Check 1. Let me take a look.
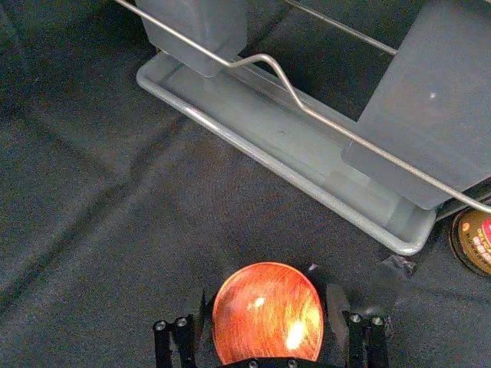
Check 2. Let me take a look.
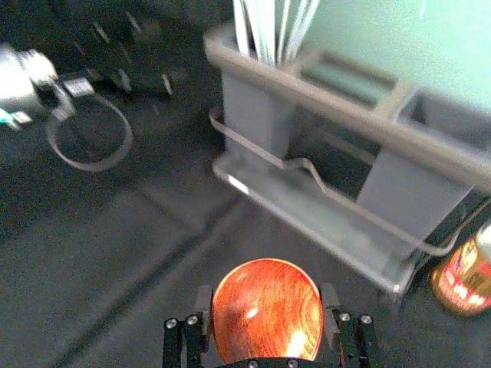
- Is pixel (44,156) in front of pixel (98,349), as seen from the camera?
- no
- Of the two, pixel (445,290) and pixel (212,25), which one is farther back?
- I'd go with pixel (212,25).
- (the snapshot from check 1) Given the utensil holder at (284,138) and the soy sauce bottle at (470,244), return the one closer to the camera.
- The soy sauce bottle is closer to the camera.
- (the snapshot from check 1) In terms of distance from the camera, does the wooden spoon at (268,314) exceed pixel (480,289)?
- no
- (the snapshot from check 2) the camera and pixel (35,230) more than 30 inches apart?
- no
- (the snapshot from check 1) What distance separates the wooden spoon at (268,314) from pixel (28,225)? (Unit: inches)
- Best guess: 6.8 inches.
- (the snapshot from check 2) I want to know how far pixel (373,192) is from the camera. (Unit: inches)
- It's about 9.3 inches away.
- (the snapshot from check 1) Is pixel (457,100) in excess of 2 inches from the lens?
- yes
